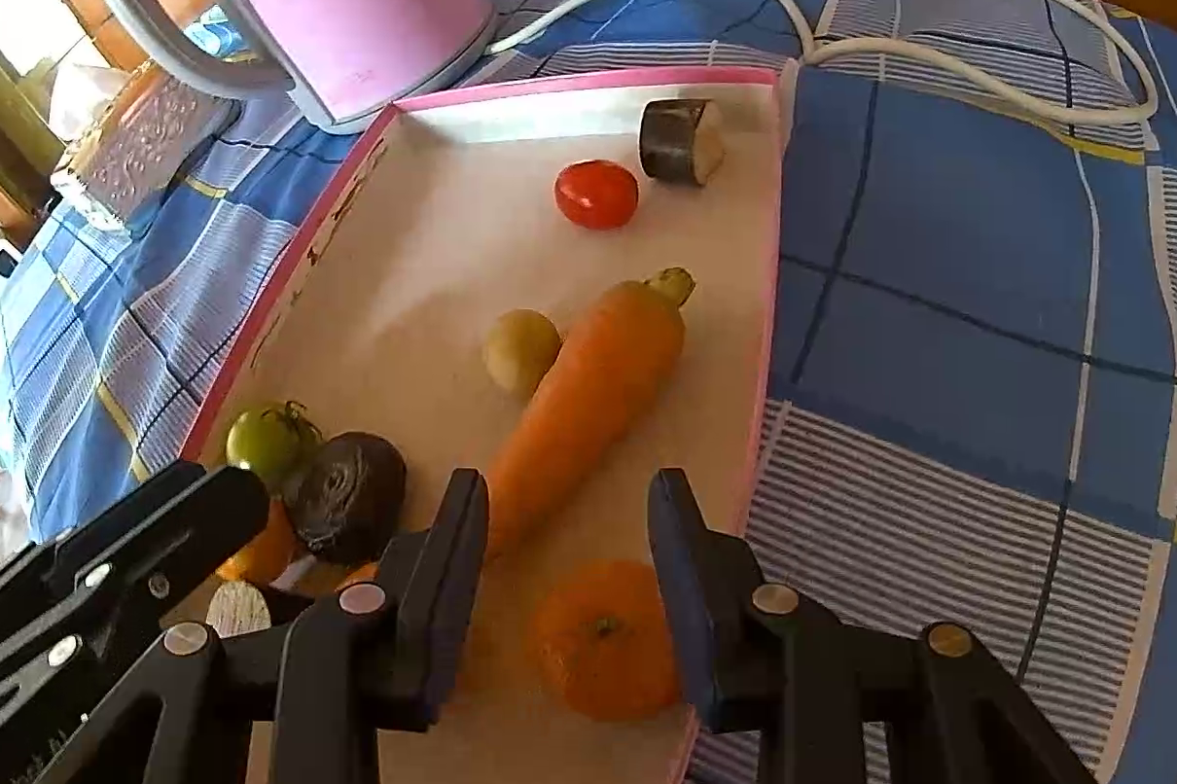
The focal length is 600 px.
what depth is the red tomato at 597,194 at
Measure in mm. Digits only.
209
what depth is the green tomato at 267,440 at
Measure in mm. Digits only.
178
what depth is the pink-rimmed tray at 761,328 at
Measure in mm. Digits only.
152
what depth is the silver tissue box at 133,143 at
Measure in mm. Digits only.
394
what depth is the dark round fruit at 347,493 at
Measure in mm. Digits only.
163
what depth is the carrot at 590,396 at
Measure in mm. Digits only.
161
